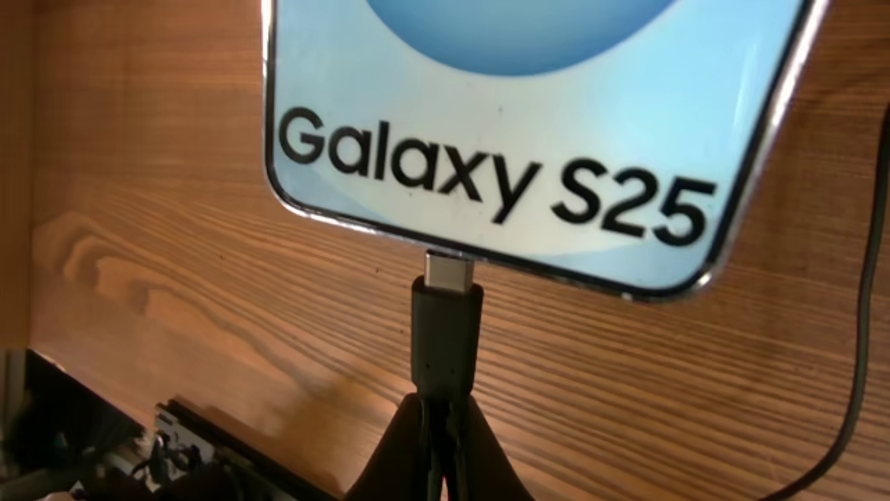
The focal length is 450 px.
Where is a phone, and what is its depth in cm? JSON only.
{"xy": [530, 134], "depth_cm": 6.1}
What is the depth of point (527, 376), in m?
0.307
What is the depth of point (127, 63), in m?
0.544
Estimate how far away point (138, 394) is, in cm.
56.2
